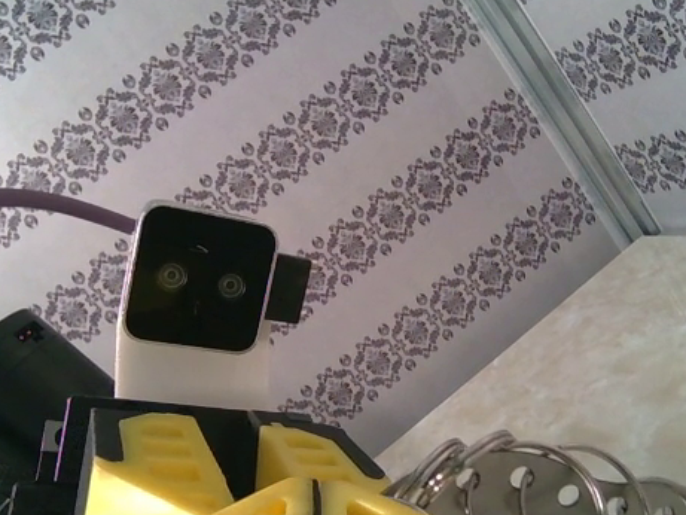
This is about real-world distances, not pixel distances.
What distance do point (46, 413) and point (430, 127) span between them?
589 millimetres

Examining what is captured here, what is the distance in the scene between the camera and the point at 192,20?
0.659m

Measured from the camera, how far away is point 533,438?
0.512 metres

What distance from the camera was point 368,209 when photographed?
2.323 feet

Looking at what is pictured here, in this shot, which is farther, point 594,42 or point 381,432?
point 381,432

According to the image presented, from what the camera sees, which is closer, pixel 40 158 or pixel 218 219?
pixel 218 219

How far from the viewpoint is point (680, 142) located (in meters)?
0.632

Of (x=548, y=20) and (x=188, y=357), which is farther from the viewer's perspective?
(x=548, y=20)

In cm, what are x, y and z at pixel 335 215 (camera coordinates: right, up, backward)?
(-0.9, 5.0, -70.0)

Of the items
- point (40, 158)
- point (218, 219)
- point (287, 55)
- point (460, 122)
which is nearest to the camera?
point (218, 219)

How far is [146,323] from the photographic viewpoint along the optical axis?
0.175 meters

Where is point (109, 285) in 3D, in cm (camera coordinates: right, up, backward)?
(-26.4, -3.1, -64.8)

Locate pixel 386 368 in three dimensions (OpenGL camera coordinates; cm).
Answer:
(5.2, -13.7, -71.7)

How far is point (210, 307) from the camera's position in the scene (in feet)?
0.592

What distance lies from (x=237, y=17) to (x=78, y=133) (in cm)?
22.0

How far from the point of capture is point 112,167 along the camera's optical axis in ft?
2.118

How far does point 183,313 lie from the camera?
0.178 metres

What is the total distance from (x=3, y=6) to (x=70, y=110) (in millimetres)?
125

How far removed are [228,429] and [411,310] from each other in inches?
22.30

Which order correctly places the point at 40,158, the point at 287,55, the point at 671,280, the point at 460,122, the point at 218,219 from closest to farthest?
the point at 218,219 → the point at 671,280 → the point at 40,158 → the point at 287,55 → the point at 460,122

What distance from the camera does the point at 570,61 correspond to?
27.35 inches

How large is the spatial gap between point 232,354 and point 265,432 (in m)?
0.037

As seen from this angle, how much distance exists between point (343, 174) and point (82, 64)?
12.30 inches
